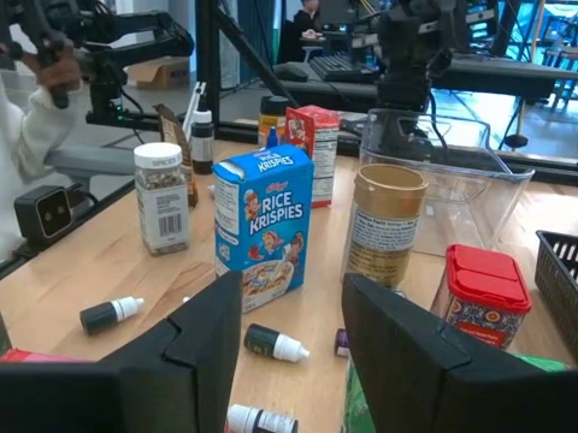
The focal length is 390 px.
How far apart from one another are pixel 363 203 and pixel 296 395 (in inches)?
6.20

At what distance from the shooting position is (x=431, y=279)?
1.310 feet

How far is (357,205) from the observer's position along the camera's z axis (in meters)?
0.337

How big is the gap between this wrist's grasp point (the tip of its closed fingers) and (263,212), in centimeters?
19.3

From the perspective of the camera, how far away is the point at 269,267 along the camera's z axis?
0.327m

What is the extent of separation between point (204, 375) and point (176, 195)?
0.322m

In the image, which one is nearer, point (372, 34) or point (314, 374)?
point (314, 374)

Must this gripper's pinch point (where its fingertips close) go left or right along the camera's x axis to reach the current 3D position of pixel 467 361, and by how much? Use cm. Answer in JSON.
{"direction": "right", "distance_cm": 2.4}

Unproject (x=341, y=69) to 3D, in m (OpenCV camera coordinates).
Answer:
(0.157, -0.448, 1.198)

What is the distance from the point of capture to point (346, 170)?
26.23 inches

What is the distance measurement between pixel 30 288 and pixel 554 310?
46.4 cm

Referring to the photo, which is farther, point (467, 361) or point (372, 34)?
point (372, 34)

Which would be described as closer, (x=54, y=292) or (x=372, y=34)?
(x=54, y=292)

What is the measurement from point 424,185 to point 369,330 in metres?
0.256

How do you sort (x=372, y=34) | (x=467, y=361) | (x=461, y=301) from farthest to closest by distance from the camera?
(x=372, y=34) > (x=461, y=301) > (x=467, y=361)

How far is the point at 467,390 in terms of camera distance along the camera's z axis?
0.177 ft

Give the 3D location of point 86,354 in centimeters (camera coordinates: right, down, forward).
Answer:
(-14.9, 10.1, 27.5)

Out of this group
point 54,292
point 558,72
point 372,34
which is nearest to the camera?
point 54,292

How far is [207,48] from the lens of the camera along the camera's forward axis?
704 millimetres

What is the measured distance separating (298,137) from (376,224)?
0.713ft

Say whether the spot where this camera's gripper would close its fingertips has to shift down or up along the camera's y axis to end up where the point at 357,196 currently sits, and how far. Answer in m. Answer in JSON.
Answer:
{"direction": "up", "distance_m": 0.036}

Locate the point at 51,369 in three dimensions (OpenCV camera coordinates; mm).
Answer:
(-21, 13, 33)

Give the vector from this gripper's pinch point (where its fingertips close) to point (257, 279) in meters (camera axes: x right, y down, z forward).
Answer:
(-0.030, 0.033, 0.212)

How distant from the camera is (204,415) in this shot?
0.065m

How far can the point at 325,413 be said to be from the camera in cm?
25.4

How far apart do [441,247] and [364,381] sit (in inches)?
14.55

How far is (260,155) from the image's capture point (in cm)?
30.4
